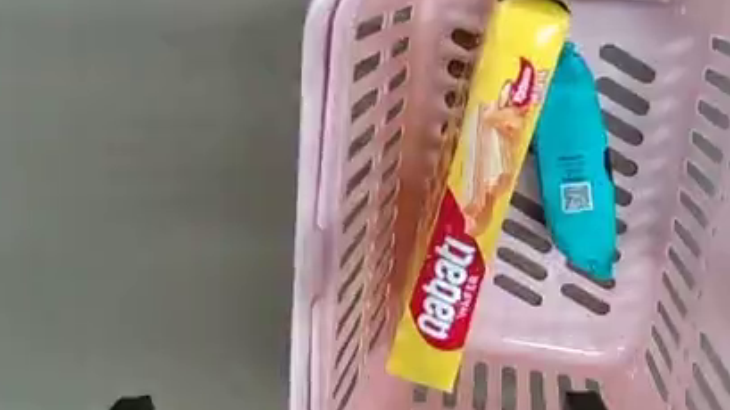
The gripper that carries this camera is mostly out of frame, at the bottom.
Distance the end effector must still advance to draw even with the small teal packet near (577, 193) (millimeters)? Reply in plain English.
Along the gripper's pointing direction, the small teal packet near (577, 193) lies ahead of the fingertips by 204 mm.
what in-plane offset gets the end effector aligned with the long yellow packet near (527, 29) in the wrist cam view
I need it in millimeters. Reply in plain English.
The gripper is lined up with the long yellow packet near (527, 29) once it moves 60 mm right and 92 mm up.
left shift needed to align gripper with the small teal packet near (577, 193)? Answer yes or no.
No.
